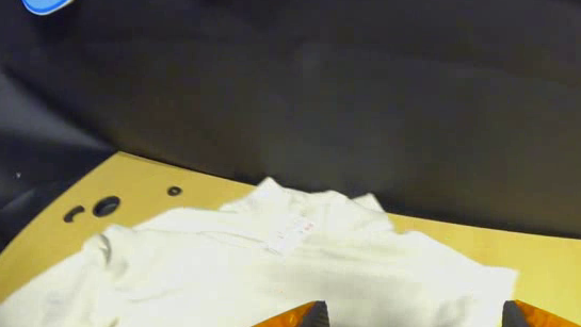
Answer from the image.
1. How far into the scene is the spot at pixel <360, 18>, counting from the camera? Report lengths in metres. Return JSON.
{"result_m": 0.215}
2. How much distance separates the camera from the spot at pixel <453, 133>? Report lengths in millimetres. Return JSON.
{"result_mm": 266}
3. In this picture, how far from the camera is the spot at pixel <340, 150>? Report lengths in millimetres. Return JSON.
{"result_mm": 352}
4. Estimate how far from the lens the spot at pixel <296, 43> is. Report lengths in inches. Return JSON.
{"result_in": 10.1}
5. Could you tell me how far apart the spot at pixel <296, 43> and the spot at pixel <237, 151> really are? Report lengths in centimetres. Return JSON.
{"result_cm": 21.9}
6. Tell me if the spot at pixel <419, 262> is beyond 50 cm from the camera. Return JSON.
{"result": false}
